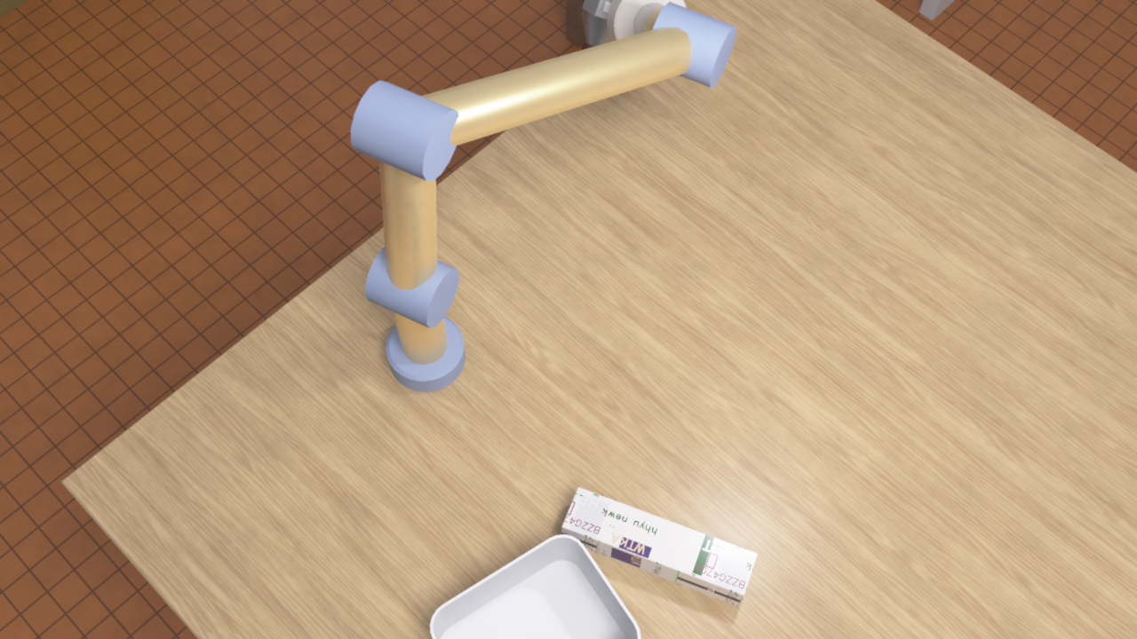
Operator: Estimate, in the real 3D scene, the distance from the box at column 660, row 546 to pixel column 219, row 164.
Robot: 1.65 m
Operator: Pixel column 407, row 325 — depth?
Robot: 1.22 m
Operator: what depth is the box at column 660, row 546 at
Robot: 1.19 m
